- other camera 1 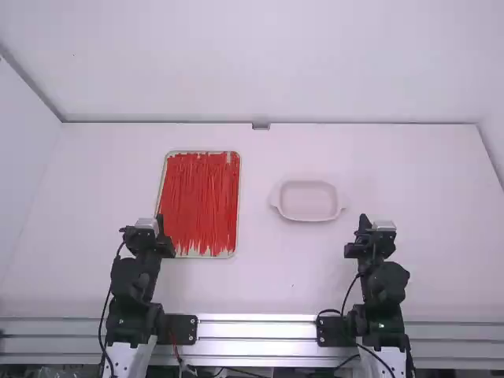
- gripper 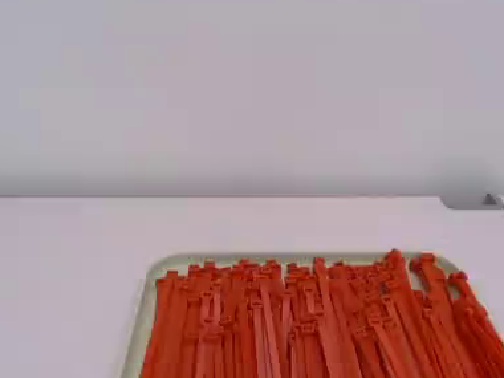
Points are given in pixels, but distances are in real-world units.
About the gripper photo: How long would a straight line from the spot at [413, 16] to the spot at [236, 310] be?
approx. 340 millimetres

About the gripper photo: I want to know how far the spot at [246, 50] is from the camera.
approx. 535 millimetres

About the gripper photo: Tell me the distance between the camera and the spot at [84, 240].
approx. 491 millimetres

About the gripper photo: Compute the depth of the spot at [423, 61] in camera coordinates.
approx. 541 millimetres

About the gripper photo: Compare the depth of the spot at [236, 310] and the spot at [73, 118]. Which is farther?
the spot at [73, 118]

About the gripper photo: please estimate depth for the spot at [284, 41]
approx. 532 millimetres

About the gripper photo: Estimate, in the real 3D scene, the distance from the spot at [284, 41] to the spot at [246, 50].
approx. 39 millimetres

